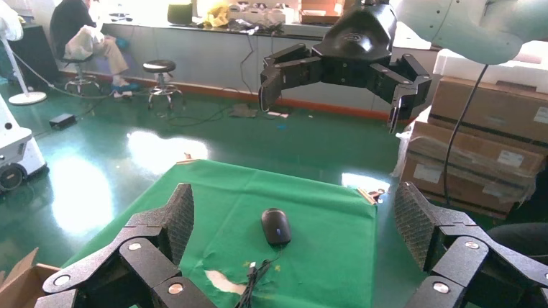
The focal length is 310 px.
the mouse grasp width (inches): 2.3
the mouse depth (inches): 26.4
